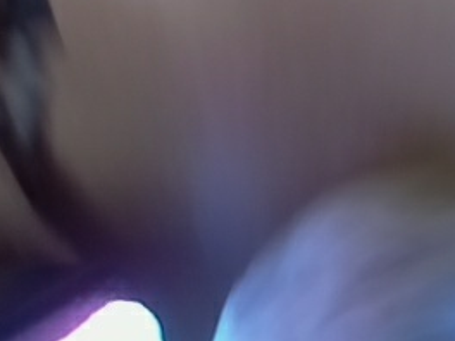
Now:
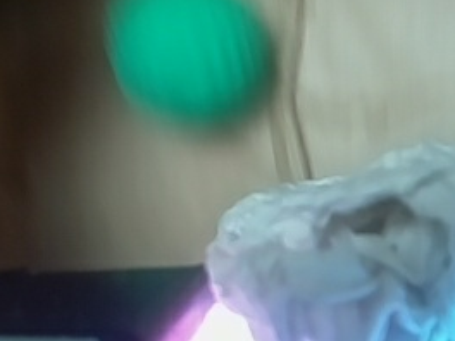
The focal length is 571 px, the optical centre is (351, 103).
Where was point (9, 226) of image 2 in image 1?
out of view
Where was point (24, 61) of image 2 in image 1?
out of view
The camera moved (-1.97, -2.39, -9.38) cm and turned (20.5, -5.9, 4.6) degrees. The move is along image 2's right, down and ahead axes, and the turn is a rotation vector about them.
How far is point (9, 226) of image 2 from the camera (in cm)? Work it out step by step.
Same point in image 1: out of view, so can't triangulate
Depth by eye ≈ 17.0 cm
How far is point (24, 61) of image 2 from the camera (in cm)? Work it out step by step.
Same point in image 1: out of view, so can't triangulate
Depth by eye ≈ 17.2 cm
